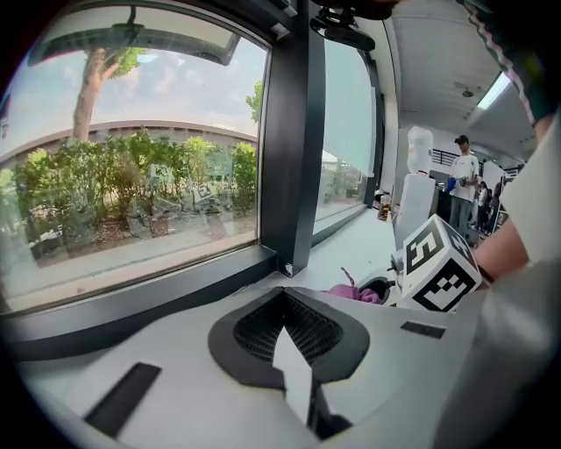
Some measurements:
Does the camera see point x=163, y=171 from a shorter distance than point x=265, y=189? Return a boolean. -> true
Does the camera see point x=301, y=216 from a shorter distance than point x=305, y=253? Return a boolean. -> true
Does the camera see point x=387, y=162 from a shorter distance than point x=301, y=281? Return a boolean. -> false
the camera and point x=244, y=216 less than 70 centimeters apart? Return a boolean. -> true
